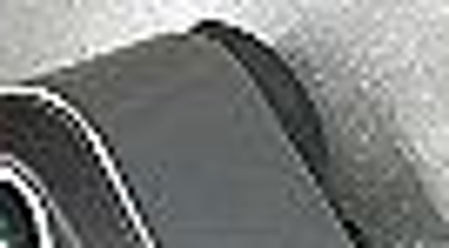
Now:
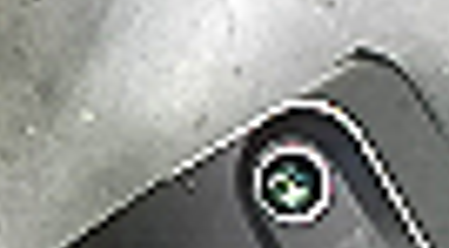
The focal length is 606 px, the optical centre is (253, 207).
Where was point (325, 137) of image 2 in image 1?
[43, 151]
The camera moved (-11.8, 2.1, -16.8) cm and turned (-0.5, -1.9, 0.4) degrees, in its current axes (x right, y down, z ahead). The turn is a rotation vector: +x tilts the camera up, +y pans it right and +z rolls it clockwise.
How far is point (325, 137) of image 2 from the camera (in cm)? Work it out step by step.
Same point in image 1: (43, 151)
Lens distortion: small
Corrected for the turn = (43, 151) rotated by (0.5, 1.9, -0.4) degrees = (65, 148)
Parallax in x = 65 - 325 = -260 px
Pixels from centre = 65 - 253 = -188 px
Depth = (focal length · move right - pixels from centre · move ahead) / parallax = (606 · (-11.8) - (-188) · (-16.8)) / (-260) = (-7150.8 - 3158.4) / (-260) = -10309.2 / (-260) = 39.7 cm
